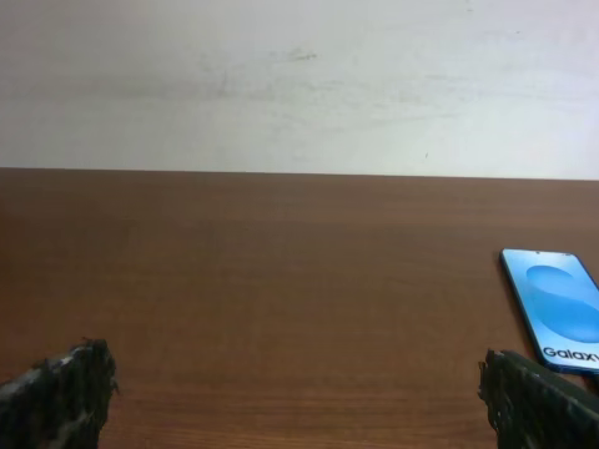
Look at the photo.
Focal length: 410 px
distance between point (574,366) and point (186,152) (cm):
55.4
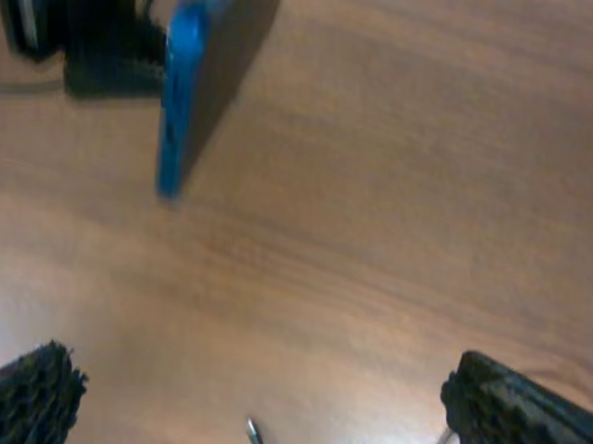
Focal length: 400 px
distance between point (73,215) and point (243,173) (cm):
17.0
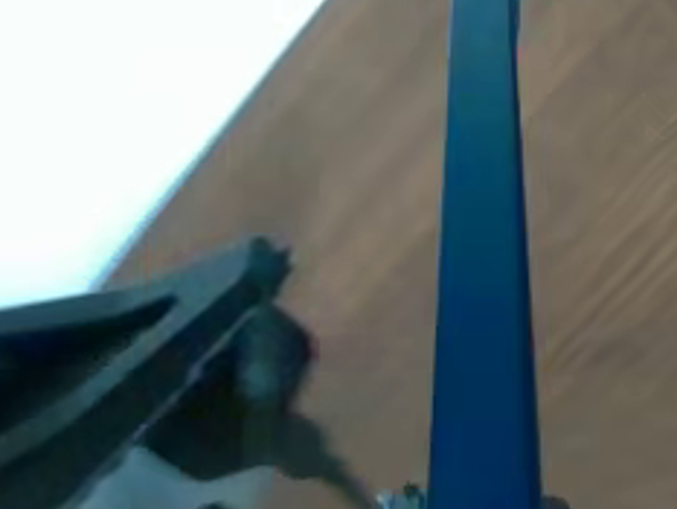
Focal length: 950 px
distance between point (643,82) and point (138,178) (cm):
30.1
